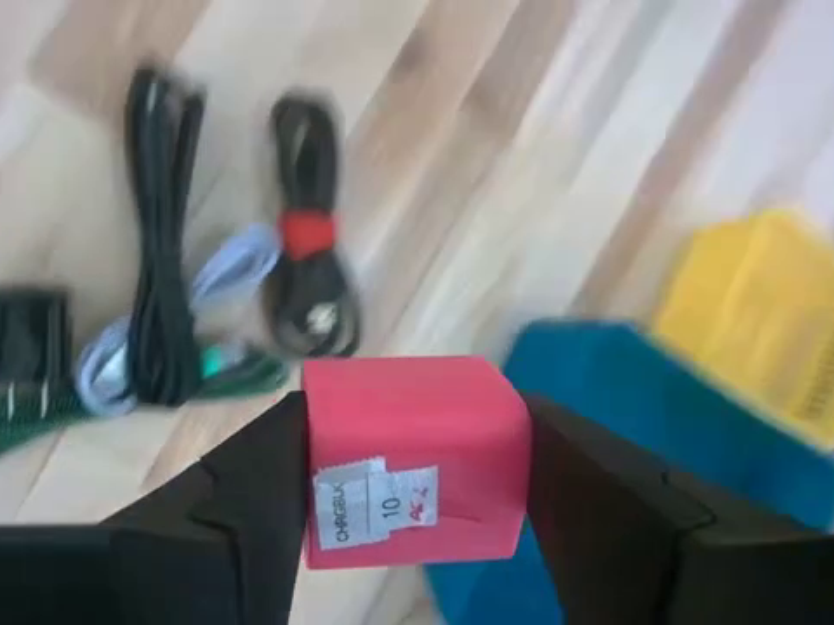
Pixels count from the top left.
Query: Which direction, right or left, takes the gripper farther from the black adapter near x=23, y=335?
A. left
B. right
Result: B
Query: Ignoring horizontal offset, is the black adapter near x=23, y=335 down or up from the pink-red block near x=412, y=459 in the frame?
A. down
B. up
Result: B
Query: The black adapter near x=23, y=335 stays put while the pink-red block near x=412, y=459 is moved to it. Is that move closer to the camera or farther from the camera?
A. closer
B. farther
Result: B
Query: From the viewpoint of the camera, is the pink-red block near x=412, y=459 to the right or left of the black adapter near x=23, y=335?
A. left
B. right
Result: B
